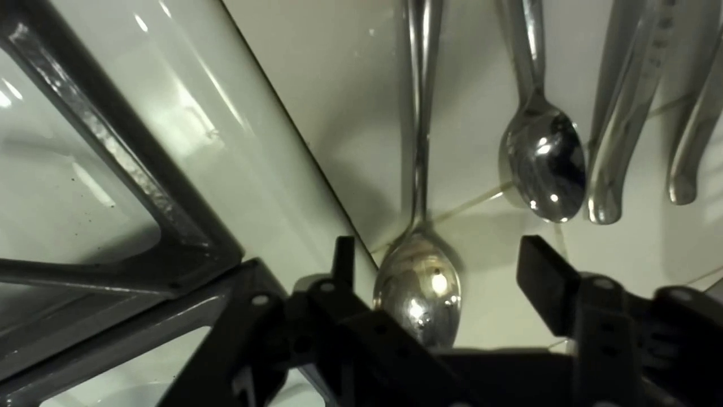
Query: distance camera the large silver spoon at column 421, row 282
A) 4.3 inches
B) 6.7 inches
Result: B
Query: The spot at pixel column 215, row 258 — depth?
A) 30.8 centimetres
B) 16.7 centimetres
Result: B
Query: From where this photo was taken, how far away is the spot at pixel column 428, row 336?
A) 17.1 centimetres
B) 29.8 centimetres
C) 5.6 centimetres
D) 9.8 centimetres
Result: A
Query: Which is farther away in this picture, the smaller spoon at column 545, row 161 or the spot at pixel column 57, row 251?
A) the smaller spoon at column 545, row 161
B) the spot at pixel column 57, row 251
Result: B
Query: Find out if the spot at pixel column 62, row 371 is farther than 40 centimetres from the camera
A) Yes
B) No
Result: B
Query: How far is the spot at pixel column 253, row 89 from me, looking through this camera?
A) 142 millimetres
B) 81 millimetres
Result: A
